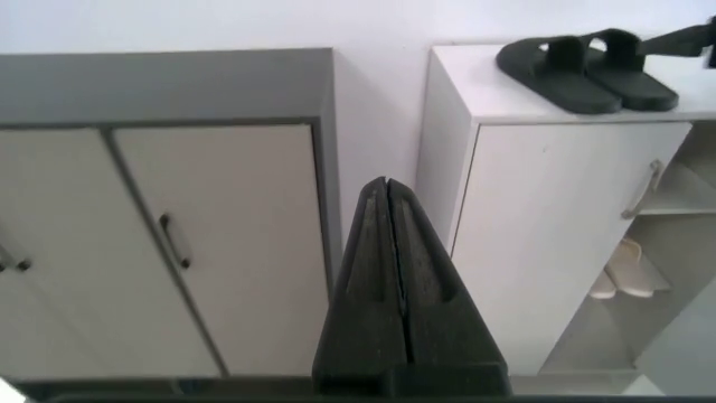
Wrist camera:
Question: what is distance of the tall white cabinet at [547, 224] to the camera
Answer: ~0.476 m.

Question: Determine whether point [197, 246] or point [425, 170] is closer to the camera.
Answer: Point [197, 246].

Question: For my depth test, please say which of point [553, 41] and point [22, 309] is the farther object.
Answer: Point [22, 309].

